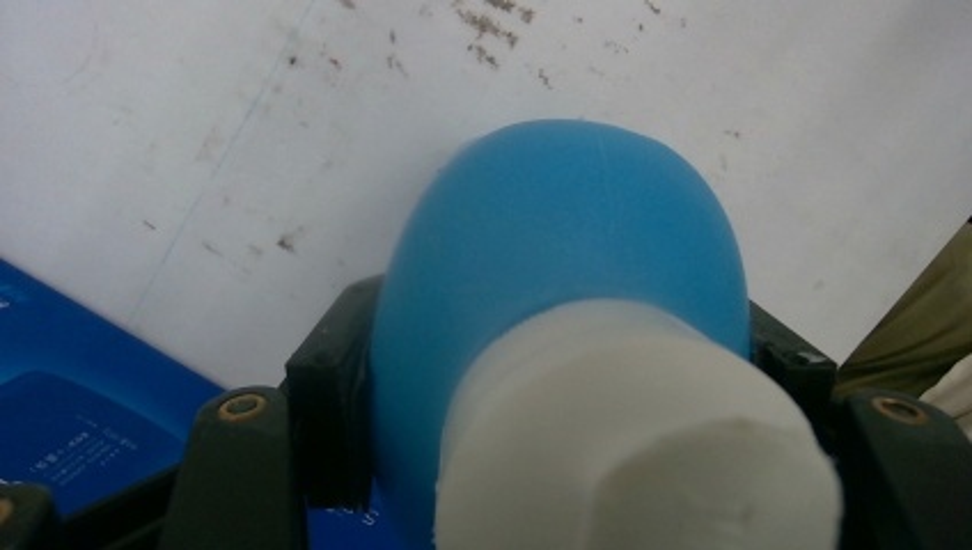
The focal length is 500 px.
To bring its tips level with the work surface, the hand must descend 11.3 cm.
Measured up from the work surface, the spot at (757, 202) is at 0.0 cm.
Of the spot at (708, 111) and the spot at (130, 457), the spot at (708, 111) is lower.
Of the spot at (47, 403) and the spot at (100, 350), the spot at (100, 350) is lower.
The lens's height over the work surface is 22.2 cm.
